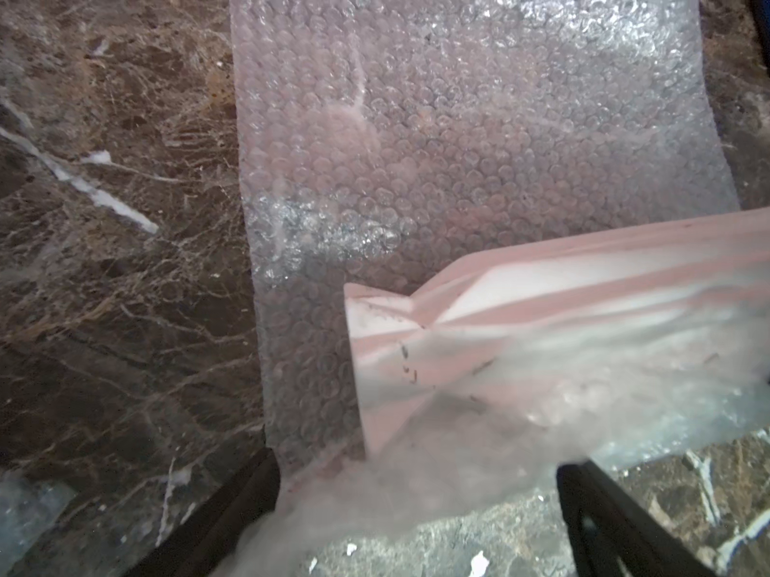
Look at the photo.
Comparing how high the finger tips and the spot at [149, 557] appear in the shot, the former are higher.
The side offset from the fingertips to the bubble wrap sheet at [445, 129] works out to 1.7 cm right.
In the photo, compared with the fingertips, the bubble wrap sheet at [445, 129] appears higher.
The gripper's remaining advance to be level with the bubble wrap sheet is 14.5 cm.
